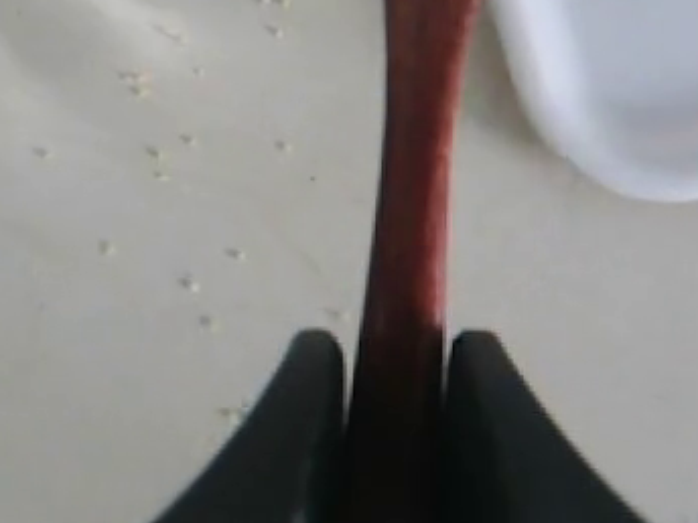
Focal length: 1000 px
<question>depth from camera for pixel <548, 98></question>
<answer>About 8.1 inches.</answer>
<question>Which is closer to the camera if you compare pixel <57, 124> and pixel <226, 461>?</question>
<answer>Pixel <226, 461>.</answer>
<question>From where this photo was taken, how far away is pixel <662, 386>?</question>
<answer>About 8.3 inches.</answer>
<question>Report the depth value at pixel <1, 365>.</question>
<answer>About 7.9 inches.</answer>
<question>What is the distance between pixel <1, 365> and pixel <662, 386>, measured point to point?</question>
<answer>About 5.2 inches.</answer>
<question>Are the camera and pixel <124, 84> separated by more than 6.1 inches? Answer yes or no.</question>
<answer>Yes.</answer>
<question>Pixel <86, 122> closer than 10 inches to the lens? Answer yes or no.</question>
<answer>Yes.</answer>
